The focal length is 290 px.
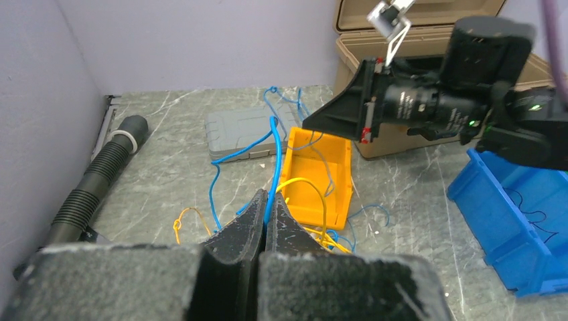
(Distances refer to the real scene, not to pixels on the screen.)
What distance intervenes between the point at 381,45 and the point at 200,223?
0.55m

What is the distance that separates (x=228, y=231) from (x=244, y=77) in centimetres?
71.1

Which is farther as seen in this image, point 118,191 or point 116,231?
point 118,191

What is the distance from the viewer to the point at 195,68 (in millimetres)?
715

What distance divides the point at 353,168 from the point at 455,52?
36.2 cm

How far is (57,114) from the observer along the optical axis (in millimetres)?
531

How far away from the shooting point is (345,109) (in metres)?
0.37

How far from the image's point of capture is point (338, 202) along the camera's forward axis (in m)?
0.53

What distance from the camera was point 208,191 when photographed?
55.7cm

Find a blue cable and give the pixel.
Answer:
(278,152)

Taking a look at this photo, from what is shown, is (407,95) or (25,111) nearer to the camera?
(407,95)

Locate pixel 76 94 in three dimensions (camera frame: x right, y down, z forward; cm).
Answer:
(-43.4, -14.2, 59.9)

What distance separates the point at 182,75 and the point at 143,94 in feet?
0.36

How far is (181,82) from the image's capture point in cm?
73.6

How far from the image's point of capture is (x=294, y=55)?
72.8 cm

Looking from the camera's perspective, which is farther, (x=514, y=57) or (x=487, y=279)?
(x=487, y=279)

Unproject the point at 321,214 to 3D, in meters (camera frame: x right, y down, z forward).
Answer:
(0.066, 0.090, 0.499)

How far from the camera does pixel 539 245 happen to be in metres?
0.41
